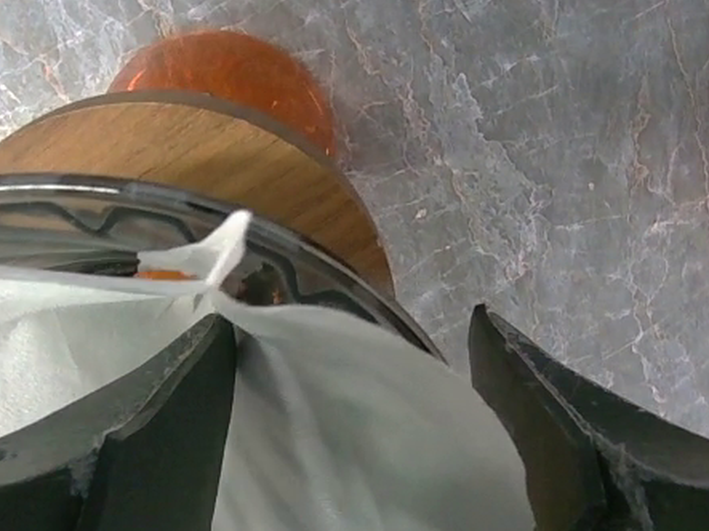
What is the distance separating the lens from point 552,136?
28.5 centimetres

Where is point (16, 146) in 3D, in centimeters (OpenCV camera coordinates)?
(-6.6, -2.3, 13.5)

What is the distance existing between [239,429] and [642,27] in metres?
0.225

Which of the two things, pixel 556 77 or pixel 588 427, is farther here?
pixel 556 77

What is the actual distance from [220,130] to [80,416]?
64mm

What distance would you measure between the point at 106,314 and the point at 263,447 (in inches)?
1.61

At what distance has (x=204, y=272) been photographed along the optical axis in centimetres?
13.7

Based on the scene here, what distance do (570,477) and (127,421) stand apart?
0.177 feet

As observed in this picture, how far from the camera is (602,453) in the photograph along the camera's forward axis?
7.4cm

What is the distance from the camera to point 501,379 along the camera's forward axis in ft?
0.386

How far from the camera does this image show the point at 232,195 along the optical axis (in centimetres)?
13.9

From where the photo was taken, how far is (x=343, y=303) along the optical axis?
0.140 metres

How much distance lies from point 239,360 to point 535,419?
66 millimetres

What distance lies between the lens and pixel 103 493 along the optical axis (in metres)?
0.072

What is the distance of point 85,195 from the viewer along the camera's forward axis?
5.00 inches

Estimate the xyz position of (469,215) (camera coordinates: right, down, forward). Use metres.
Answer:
(0.050, -0.022, 0.298)

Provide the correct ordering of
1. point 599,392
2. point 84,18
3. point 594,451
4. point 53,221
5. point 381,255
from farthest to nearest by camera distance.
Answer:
point 84,18, point 381,255, point 53,221, point 599,392, point 594,451

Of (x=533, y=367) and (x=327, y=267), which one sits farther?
(x=327, y=267)

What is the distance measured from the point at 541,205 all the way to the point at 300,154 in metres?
0.185

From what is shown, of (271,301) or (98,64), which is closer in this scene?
(271,301)

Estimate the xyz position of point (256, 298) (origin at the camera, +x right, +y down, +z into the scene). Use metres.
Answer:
(-0.020, 0.007, 0.140)

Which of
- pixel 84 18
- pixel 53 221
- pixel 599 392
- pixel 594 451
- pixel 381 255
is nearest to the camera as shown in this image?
pixel 594 451

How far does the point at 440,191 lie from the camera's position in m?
0.291
